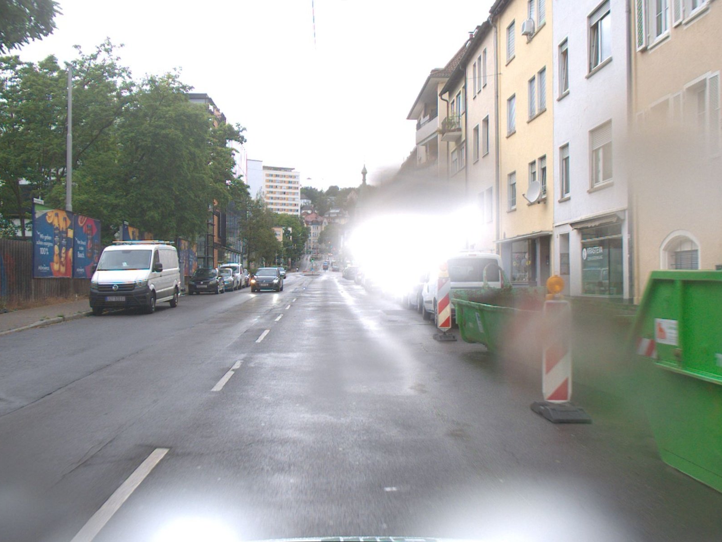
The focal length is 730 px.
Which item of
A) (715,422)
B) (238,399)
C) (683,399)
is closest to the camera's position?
(715,422)

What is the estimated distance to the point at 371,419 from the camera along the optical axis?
698cm

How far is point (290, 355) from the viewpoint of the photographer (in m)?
12.0

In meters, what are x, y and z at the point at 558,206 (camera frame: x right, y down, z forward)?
(6.79, -2.13, 25.21)

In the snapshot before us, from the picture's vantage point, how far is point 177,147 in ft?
133

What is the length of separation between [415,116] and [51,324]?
1774 inches

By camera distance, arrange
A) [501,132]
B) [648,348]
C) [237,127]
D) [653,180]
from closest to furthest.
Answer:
[648,348]
[653,180]
[501,132]
[237,127]

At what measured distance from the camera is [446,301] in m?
16.0

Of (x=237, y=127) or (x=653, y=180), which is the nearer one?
(x=653, y=180)

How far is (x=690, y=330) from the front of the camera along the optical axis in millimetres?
5473

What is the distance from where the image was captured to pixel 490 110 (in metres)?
34.0

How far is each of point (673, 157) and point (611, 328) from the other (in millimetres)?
10502

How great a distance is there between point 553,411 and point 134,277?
18824 millimetres

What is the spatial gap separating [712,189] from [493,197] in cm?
1804

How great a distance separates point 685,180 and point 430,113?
40546mm

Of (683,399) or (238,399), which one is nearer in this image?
(683,399)

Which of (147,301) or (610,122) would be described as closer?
(610,122)

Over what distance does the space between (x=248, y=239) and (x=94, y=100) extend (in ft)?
112

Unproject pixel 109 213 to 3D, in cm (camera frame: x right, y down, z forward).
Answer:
(-1366, -299, 3927)

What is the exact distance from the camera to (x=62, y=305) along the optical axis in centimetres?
2568

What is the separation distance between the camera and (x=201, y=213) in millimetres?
43031

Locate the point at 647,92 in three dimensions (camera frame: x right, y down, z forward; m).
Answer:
(7.17, -4.26, 18.45)

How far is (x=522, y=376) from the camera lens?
9819mm
